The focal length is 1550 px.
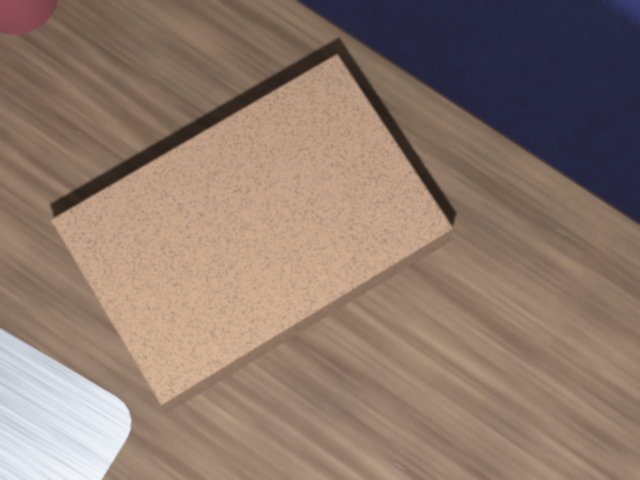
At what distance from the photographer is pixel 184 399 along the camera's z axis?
791 millimetres

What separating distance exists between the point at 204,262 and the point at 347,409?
10.6 cm

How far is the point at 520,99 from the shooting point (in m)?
1.518

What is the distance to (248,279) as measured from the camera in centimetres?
78.5

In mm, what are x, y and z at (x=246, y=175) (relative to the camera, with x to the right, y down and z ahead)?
(-38, -33, 800)

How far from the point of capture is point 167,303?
2.566 ft

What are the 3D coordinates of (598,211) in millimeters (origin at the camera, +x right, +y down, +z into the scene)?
(149, -15, 826)

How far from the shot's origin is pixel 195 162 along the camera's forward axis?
80.1 centimetres

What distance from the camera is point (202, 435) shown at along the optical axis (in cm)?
79.5

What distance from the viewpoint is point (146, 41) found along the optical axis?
0.851 metres

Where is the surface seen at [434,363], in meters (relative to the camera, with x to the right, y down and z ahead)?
(0.060, 0.064, 0.805)

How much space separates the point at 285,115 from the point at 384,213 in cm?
7.4

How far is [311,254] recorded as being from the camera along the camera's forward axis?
0.789m

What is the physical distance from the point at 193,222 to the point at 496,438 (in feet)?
0.627

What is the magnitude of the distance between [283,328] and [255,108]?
118 mm

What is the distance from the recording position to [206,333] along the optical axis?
77.8cm

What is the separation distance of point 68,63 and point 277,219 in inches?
6.07

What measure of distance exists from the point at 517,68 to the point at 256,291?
2.629ft
